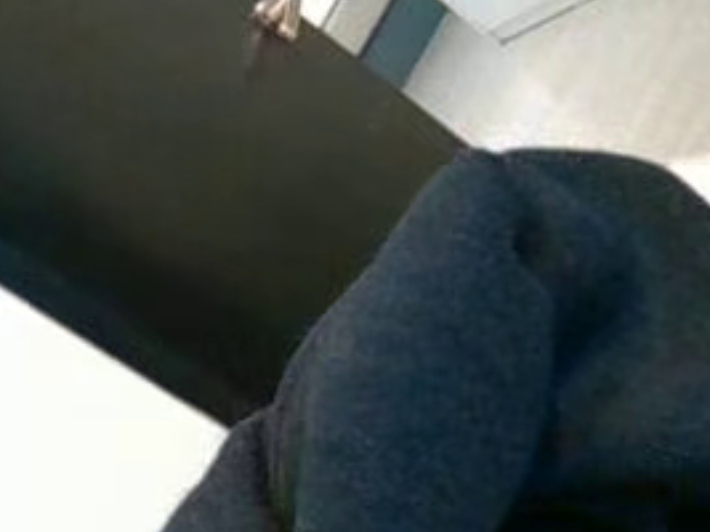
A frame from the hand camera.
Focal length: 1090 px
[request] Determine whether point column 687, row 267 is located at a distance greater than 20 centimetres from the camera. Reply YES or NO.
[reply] NO
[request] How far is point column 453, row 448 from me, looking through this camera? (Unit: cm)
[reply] Around 8 centimetres.
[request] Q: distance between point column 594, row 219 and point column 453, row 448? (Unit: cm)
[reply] Looks like 3 centimetres.
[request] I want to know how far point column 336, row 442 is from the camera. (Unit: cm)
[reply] The depth is 8 centimetres.
